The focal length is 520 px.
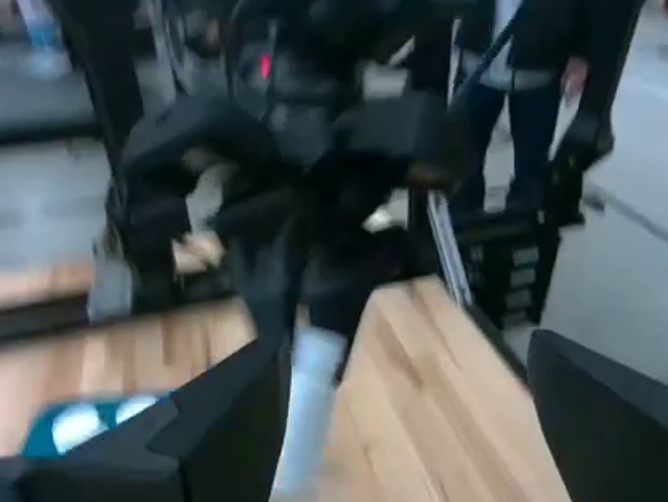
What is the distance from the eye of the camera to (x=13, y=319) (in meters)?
0.660

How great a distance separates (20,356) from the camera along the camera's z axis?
62.6 centimetres

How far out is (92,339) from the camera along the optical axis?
25.52 inches

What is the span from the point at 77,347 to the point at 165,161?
0.505m

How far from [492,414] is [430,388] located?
7.1cm

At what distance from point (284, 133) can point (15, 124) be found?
2.569 ft

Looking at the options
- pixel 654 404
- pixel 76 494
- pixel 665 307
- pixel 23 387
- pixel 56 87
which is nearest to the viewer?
pixel 76 494

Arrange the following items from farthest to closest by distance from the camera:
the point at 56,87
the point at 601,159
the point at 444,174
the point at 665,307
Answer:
the point at 665,307 > the point at 56,87 > the point at 601,159 > the point at 444,174

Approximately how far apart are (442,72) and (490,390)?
1.229 feet

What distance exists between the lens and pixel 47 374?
1.973 ft

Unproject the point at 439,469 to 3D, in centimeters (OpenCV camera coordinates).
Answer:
(9.9, 20.3, 47.4)

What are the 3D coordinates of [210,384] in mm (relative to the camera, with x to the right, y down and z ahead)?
(-19, 20, 79)

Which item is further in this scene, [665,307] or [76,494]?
[665,307]

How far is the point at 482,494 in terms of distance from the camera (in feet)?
1.474

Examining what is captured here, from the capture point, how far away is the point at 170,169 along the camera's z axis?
223 millimetres

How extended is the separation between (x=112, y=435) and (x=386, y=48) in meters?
0.242

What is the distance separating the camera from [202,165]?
222 mm

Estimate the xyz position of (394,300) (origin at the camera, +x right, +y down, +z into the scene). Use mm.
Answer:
(82, 67, 690)

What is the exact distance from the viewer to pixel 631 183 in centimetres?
281.0

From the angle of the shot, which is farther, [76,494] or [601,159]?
[601,159]

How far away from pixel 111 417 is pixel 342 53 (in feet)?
1.203

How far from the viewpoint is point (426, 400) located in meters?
0.543
